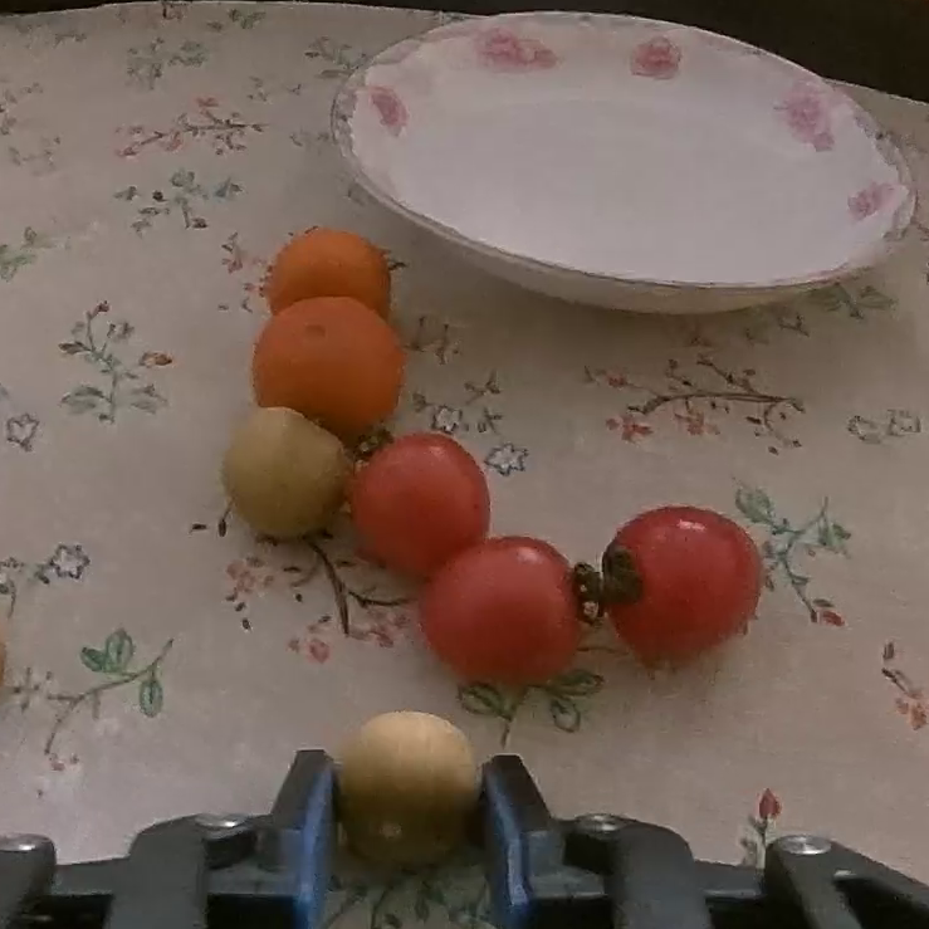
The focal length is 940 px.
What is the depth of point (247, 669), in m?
0.189
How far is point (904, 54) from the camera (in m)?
0.325
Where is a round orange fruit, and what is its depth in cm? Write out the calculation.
Pixel: (327, 358)
Opposite edges: (261, 333), (400, 390)
Size in the image = sqrt((400 - 261)^2 + (390 - 333)^2) = 150 px
Real size ≈ 3.5 cm
Distance = focal length * real size / size in the image = 940 * 3.5 / 150 = 21.9 cm
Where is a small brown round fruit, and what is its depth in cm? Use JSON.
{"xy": [410, 767], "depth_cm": 13.7}
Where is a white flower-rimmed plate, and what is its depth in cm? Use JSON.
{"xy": [606, 160], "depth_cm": 29.4}
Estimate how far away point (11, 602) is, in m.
0.198
